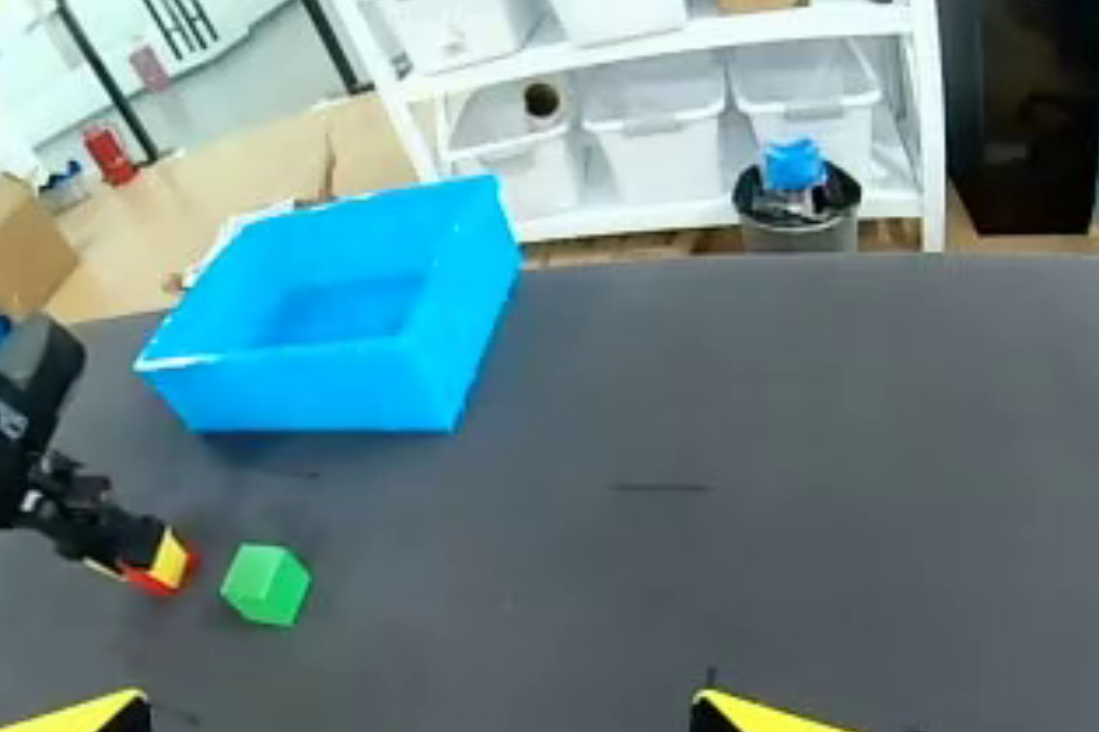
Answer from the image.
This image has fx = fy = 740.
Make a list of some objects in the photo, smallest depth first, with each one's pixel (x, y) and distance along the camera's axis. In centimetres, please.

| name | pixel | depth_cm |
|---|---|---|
| green cube | [264, 583] | 35.4 |
| blue plastic bin | [372, 313] | 52.7 |
| white metal shelf | [894, 190] | 126.1 |
| white storage bin | [827, 92] | 126.7 |
| white storage bin | [656, 120] | 134.7 |
| white storage bin | [537, 166] | 152.5 |

